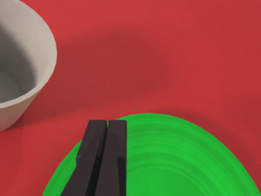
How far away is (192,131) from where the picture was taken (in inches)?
10.68

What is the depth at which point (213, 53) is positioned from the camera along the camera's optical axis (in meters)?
0.38

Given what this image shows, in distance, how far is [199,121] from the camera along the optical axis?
1.019 ft

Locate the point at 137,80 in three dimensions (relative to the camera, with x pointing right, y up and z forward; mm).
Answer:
(8, 21, 298)

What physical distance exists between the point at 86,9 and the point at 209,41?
0.615ft

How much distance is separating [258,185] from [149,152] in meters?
0.15

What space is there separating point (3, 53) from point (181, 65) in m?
0.21

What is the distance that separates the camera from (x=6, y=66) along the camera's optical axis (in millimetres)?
225

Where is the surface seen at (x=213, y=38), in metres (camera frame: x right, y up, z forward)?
(0.127, 0.090, 0.397)

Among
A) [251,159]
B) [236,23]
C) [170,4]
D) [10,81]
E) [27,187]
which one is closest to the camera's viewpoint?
[27,187]

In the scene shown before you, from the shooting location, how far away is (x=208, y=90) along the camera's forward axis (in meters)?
0.34

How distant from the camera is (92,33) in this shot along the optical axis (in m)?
0.30

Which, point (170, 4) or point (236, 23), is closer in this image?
point (170, 4)

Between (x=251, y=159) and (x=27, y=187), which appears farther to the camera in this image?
(x=251, y=159)

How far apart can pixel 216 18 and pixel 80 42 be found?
24.8cm

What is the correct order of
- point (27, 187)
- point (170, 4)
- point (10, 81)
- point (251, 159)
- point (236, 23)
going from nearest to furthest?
point (27, 187) < point (10, 81) < point (251, 159) < point (170, 4) < point (236, 23)

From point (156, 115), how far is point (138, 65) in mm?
77

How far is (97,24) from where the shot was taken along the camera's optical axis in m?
0.31

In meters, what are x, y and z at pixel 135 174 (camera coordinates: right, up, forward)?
(0.005, -0.070, 0.242)

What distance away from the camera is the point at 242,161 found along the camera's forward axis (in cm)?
31.1

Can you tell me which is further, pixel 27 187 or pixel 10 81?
pixel 10 81

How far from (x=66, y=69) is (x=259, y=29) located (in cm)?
37.1

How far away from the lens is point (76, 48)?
0.924 feet
